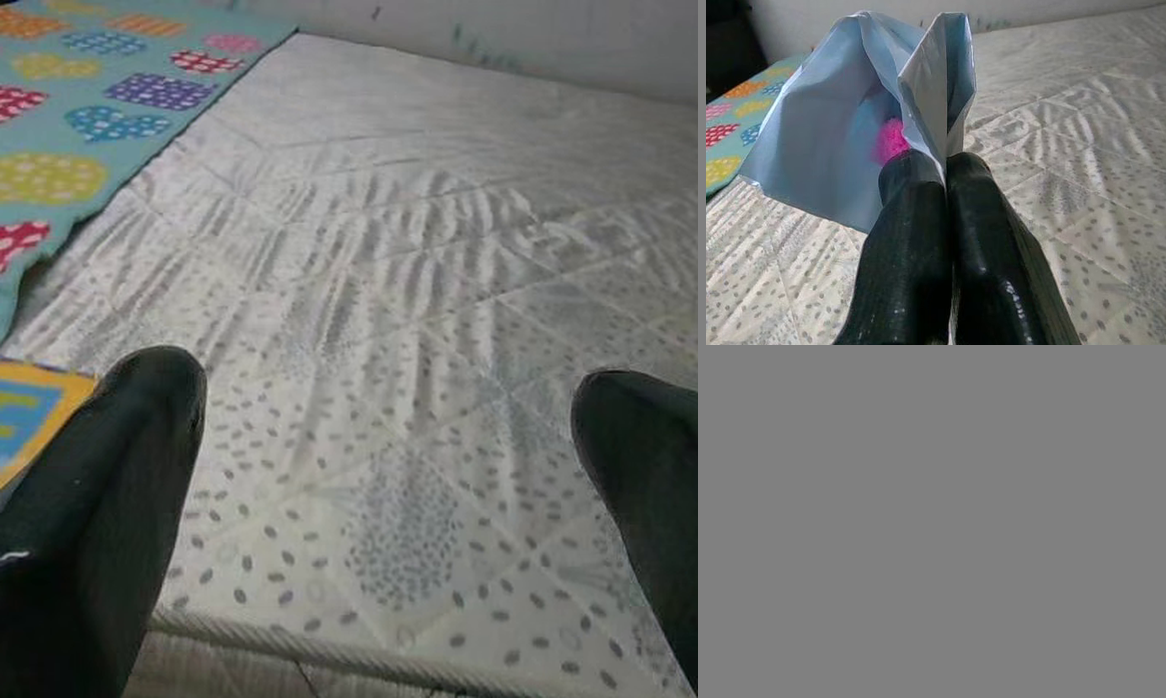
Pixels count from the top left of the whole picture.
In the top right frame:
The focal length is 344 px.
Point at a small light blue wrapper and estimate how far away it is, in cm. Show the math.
Pixel: (851, 136)
Edge pixels: (822, 217), (916, 28)
Apparent span = √((916 − 822)² + (217 − 28)²) = 211 px
Real span ≈ 7.0 cm
Depth = focal length × real span ÷ apparent span = 344 × 7.0 ÷ 211 = 11.4 cm
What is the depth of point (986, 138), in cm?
62.2
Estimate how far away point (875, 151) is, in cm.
12.0
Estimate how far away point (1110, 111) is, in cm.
61.4
